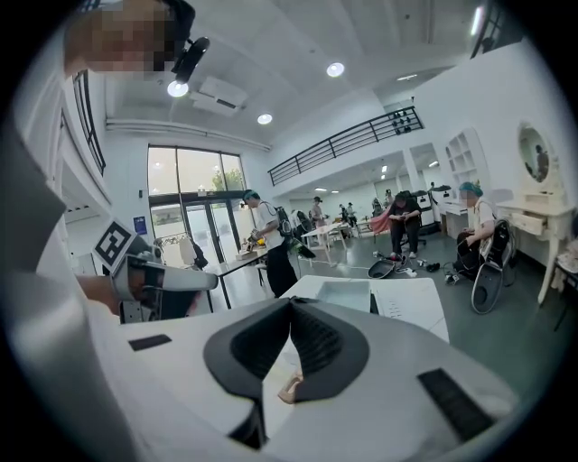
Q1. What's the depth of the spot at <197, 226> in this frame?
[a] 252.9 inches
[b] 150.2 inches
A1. b

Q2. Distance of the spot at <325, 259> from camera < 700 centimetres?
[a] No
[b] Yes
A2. b

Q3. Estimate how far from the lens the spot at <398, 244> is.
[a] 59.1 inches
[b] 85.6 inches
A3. b

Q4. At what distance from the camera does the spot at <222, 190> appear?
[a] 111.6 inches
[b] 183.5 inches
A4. b

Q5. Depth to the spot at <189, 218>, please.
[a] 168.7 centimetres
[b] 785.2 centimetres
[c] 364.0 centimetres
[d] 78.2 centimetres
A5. c

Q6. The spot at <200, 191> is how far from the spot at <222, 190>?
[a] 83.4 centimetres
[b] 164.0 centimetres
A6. a

